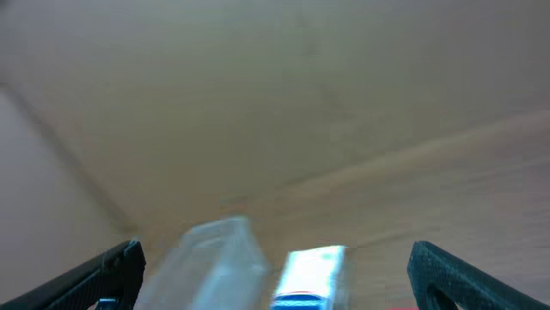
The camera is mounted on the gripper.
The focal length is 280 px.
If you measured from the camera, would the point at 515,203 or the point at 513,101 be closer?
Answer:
the point at 515,203
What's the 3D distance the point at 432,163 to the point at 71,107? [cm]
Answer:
93.0 centimeters
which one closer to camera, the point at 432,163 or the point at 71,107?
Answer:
the point at 432,163
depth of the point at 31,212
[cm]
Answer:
79.6 centimeters
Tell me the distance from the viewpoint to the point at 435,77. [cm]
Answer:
52.5 centimeters
